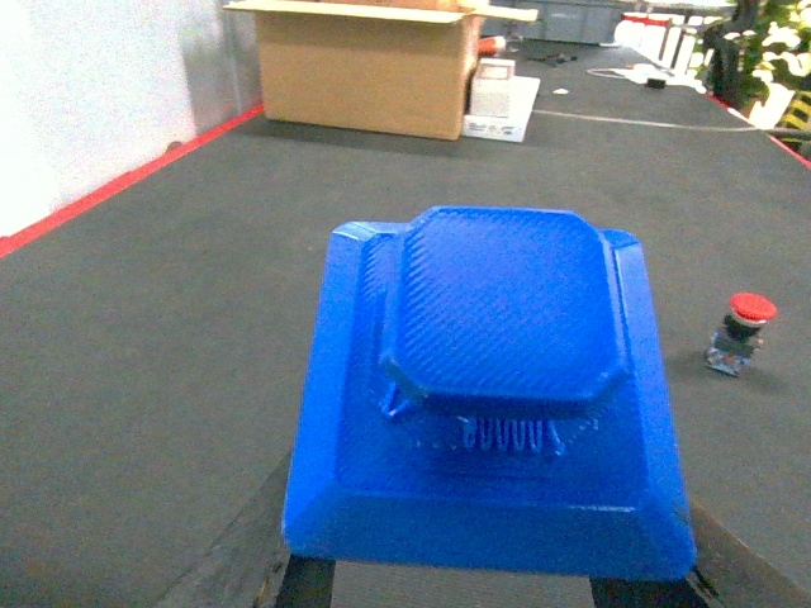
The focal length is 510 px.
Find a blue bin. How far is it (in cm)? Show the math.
Location: (440, 459)
Edges: (487, 568), (511, 209)
Apparent size = √((511 - 487)² + (568 - 209)²) = 360 px
True size ≈ 4.9 cm
Distance = focal length · true size / apparent size = 510 · 4.9 / 360 = 6.9 cm
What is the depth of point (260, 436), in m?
0.44
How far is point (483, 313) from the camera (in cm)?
6.5
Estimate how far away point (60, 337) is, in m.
0.54
